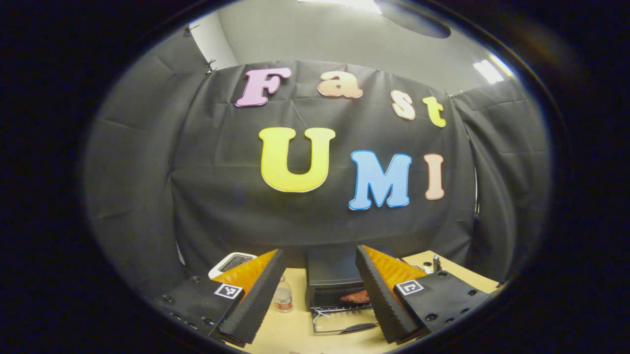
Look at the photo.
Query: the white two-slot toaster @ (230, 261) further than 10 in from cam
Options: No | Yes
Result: Yes
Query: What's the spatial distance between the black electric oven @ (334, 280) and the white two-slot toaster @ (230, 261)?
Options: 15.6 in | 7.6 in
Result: 15.6 in
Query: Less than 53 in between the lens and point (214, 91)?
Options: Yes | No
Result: Yes
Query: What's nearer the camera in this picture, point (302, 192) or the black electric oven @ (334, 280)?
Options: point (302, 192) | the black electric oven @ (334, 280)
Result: the black electric oven @ (334, 280)
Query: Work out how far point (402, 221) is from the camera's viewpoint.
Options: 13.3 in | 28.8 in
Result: 28.8 in
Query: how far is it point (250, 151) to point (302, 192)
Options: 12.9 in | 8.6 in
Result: 12.9 in
